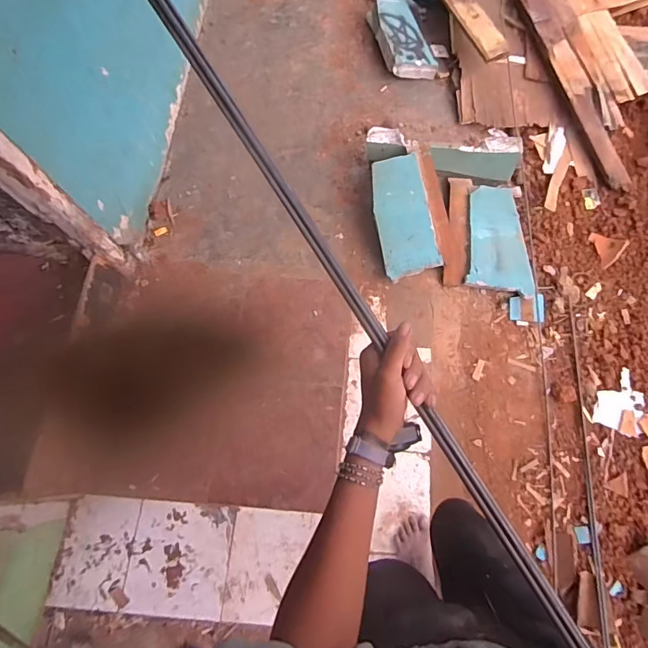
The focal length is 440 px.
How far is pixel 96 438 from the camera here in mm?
1505

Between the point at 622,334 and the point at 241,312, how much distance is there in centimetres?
141.0

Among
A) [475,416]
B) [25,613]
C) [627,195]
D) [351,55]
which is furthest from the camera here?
[351,55]

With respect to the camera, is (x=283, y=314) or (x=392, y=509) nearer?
(x=392, y=509)

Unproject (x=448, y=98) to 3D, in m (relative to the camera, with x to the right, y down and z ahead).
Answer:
(0.586, -1.064, 1.974)

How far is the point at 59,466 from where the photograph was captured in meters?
1.443

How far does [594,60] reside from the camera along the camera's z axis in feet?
6.069

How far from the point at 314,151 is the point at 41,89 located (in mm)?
974

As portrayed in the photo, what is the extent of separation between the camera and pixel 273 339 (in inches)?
62.41

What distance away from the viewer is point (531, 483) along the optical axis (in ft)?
4.715

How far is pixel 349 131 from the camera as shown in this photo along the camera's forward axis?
1898 millimetres

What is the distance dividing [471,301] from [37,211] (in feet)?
4.816

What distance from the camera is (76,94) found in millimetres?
1351

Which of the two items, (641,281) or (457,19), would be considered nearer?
(641,281)

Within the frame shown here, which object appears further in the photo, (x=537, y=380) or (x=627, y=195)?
(x=627, y=195)

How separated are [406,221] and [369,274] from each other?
24.5 centimetres

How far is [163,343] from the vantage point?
1.634 meters

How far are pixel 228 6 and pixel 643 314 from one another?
238.0 centimetres

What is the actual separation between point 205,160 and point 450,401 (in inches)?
54.56

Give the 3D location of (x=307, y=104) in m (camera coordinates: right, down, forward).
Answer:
(-0.069, -0.993, 1.934)

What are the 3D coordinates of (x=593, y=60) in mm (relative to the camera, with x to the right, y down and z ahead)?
(1223, -1196, 1853)

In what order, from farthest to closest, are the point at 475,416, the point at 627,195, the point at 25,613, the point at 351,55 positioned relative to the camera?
the point at 351,55, the point at 627,195, the point at 475,416, the point at 25,613

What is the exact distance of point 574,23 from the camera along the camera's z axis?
1855 mm
